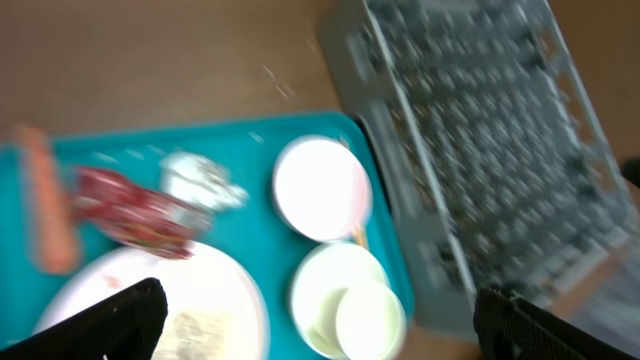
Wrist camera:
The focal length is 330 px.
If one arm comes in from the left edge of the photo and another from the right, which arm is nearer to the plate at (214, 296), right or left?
left
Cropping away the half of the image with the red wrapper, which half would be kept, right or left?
right
